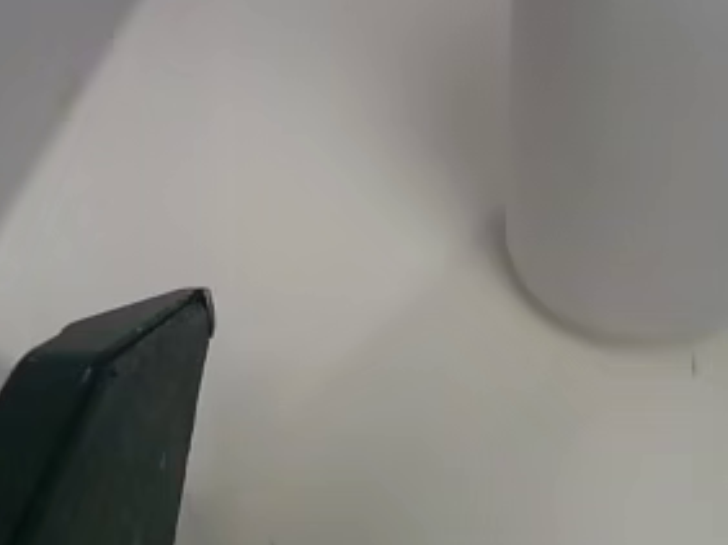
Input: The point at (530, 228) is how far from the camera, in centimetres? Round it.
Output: 26 centimetres
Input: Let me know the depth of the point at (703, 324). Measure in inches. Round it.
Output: 10 inches
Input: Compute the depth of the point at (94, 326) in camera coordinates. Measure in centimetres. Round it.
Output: 9 centimetres
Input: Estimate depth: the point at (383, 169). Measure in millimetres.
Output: 340 millimetres
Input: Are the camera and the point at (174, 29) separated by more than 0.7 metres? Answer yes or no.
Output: No
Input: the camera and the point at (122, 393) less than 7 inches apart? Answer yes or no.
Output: Yes
